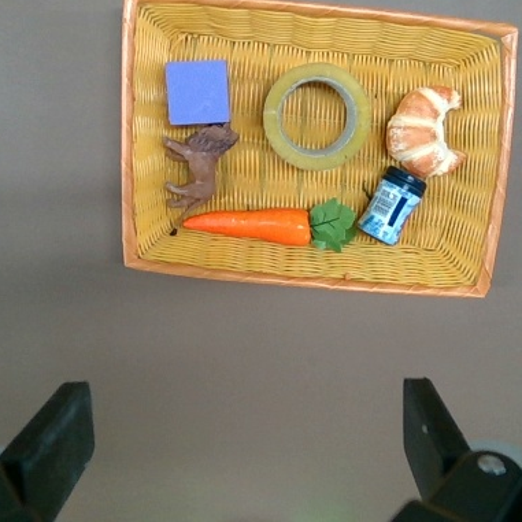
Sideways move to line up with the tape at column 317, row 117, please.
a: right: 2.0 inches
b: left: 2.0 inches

a

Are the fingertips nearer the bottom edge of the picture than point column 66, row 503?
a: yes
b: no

b

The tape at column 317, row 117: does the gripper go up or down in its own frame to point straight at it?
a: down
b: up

b

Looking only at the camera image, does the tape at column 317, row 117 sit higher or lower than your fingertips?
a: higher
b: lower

a

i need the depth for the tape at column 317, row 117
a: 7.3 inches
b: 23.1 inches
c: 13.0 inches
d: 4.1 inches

b

